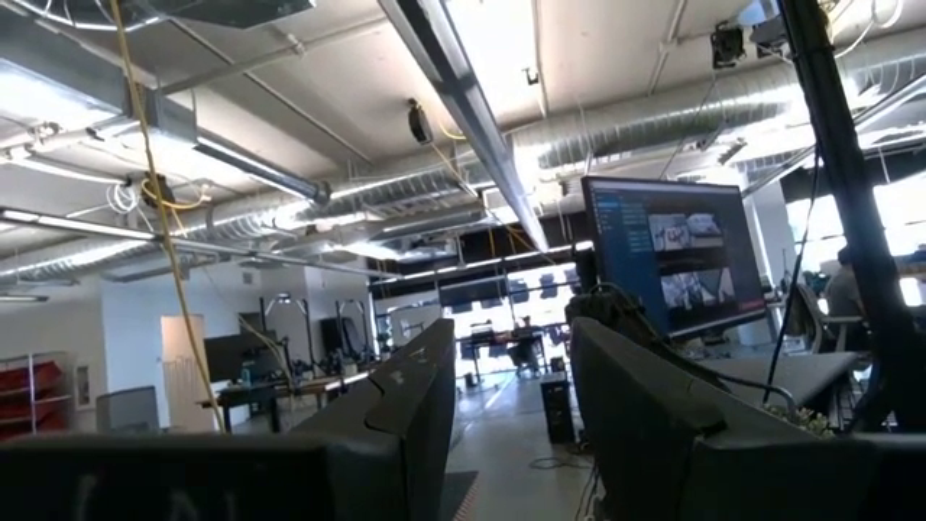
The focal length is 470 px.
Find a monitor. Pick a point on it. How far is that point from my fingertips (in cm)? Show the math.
Where the fingertips would meet: pixel (510, 346), depth: about 11.0 cm
Monitor: pixel (673, 245), depth: about 114.7 cm
Forward = object depth - fingertip depth = 114.7 - 11.0 = 103.7 cm
Right of the fingertips: about 49.8 cm
Down from the fingertips: about -6.7 cm
Straight-line distance = sqrt(forward^2 + right^2 + down^2) = sqrt(103.7^2 + 49.8^2 + (-6.7)^2) = 115.2 cm
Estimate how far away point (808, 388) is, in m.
0.964
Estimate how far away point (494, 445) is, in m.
3.872
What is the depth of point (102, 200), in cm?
403.5
